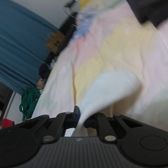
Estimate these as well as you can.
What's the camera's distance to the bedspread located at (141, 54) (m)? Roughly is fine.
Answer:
0.21
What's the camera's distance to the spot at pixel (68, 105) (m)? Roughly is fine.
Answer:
0.35
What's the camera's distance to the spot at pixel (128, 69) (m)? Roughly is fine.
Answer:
0.23
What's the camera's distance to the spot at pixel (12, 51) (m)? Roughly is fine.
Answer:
1.33
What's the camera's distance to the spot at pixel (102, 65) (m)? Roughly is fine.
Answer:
0.31
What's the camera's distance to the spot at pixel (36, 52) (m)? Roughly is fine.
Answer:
1.56
